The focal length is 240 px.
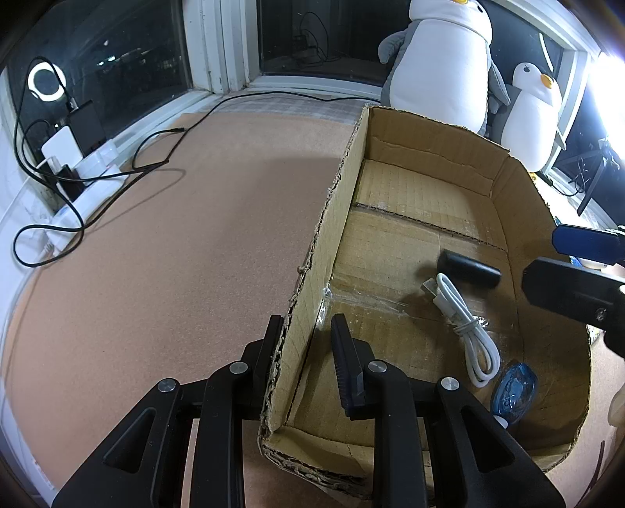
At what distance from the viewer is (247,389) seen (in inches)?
2.72

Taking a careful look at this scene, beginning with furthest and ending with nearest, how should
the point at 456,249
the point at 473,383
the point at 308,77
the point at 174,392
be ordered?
the point at 308,77
the point at 456,249
the point at 473,383
the point at 174,392

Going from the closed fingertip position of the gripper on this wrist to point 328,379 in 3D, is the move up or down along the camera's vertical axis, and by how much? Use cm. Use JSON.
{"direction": "down", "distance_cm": 2.6}

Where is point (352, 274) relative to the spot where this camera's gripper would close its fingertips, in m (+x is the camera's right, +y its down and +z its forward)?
(0.028, -0.026, 0.020)

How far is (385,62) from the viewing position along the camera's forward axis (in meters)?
0.259

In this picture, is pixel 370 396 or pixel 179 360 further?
pixel 179 360

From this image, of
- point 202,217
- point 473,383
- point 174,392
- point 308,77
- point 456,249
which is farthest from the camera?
point 308,77

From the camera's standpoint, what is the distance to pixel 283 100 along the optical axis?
1.178 feet

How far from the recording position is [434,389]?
0.216ft

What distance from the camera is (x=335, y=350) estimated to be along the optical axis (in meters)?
0.095

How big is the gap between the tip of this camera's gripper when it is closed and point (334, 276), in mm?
35

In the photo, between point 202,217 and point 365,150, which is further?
point 365,150

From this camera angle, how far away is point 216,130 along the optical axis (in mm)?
285

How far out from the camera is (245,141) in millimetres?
260

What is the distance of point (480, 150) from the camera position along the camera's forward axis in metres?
0.177

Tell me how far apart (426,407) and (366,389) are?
2.3 cm

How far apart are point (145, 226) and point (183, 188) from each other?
0.055 meters

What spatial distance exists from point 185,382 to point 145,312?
2.27 inches

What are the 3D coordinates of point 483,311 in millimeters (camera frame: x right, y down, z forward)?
(123, 36, 134)

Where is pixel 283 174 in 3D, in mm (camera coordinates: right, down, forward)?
(-23, -82, 217)

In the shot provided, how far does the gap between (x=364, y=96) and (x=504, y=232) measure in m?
0.360

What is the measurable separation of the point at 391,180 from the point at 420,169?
44 millimetres

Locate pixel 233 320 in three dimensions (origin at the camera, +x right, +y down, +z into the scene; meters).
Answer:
(-0.045, 0.036, 0.136)

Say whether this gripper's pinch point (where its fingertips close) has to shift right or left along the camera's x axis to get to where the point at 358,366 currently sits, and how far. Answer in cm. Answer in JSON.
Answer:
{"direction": "right", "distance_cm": 1.8}

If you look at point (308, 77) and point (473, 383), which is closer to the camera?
point (473, 383)

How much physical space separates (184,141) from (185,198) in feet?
0.463

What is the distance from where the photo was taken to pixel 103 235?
173 mm
